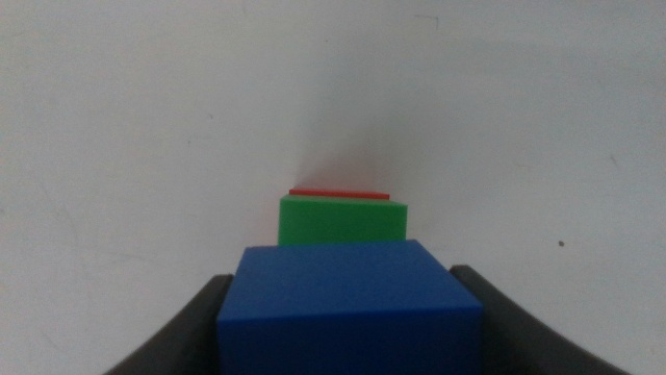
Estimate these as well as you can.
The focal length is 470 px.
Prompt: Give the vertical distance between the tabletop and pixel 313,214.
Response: It's 2.9 in up.

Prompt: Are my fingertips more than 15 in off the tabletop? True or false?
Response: False.

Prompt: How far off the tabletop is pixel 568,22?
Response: Its height is 0.0 in.

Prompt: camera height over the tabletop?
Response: The camera is at 11.4 in.

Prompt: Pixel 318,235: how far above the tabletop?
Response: Its height is 2.9 in.

